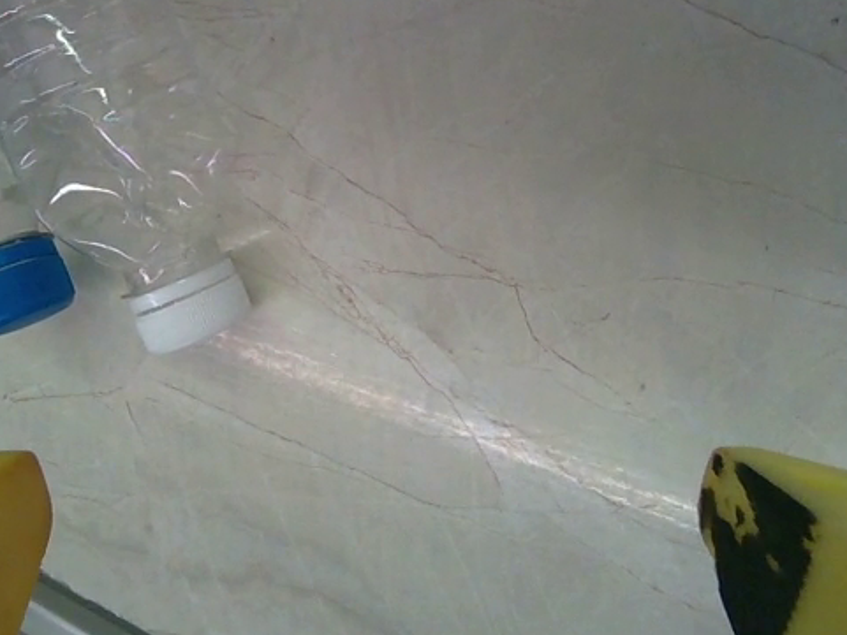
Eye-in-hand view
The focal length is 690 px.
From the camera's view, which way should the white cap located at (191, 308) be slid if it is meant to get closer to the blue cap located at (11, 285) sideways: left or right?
left
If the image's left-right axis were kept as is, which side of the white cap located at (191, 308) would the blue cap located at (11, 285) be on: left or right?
left
